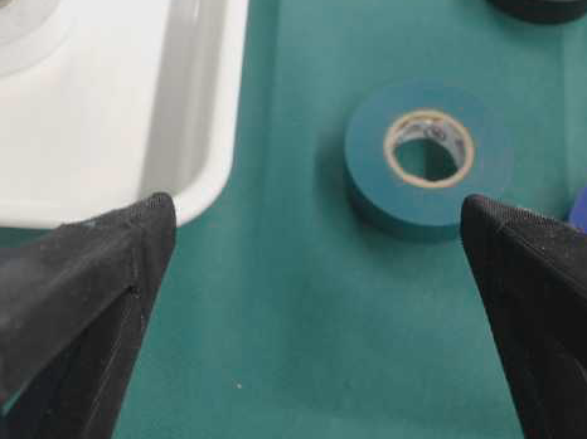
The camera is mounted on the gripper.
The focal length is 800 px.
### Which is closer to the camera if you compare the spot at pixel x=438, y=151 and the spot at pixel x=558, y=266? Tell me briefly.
The spot at pixel x=558, y=266 is closer.

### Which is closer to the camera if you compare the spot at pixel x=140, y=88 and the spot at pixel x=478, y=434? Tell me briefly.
The spot at pixel x=478, y=434 is closer.

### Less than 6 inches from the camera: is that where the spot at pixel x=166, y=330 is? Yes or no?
No.

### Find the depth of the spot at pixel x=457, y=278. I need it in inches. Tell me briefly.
Its depth is about 12.9 inches.

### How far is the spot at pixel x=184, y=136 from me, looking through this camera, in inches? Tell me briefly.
I'd estimate 13.6 inches.

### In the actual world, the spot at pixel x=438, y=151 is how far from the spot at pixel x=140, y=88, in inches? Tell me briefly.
5.4 inches

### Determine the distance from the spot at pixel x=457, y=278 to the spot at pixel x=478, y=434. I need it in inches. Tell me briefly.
Looks like 2.4 inches.

